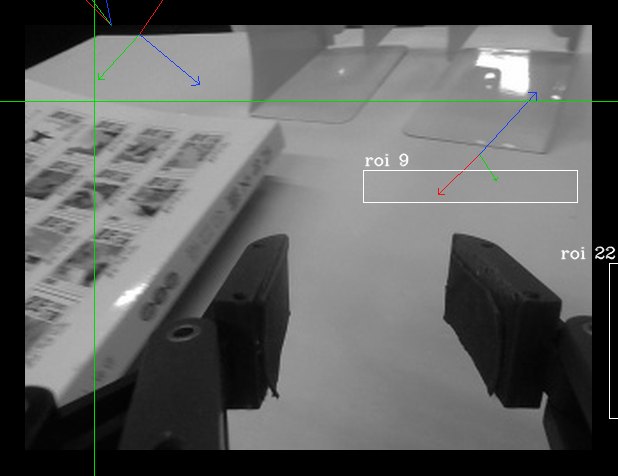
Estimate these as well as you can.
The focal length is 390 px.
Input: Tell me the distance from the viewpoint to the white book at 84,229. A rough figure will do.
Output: 18 cm.
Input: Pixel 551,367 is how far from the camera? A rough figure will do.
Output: 7 cm.
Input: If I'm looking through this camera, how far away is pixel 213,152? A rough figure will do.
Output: 20 cm.
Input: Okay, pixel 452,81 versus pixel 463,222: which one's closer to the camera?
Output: Pixel 463,222.
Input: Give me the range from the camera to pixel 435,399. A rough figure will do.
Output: 13 cm.
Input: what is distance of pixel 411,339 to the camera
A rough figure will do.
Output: 15 cm.
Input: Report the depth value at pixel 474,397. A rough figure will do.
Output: 13 cm.
